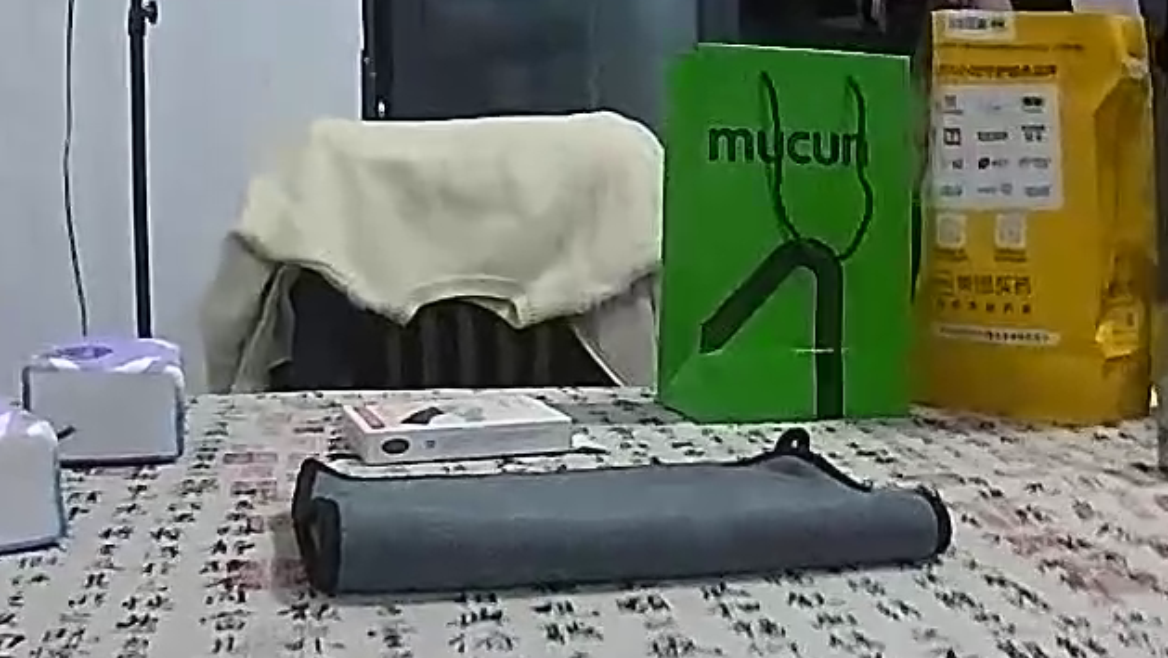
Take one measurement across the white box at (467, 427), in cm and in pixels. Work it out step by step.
Real size: about 14.6 cm
Edge pixels: (338, 430), (572, 425)
Size in the image = sqrt((572 - 338)^2 + (430 - 425)^2) = 234 px
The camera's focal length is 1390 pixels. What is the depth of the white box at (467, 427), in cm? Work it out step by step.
Depth = focal length * real size / size in the image = 1390 * 14.6 / 234 = 86.7 cm
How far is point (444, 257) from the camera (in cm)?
179.6
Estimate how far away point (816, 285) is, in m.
0.961
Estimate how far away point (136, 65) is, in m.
2.102
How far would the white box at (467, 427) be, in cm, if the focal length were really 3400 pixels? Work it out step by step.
Depth = focal length * real size / size in the image = 3400 * 14.6 / 234 = 212.1 cm
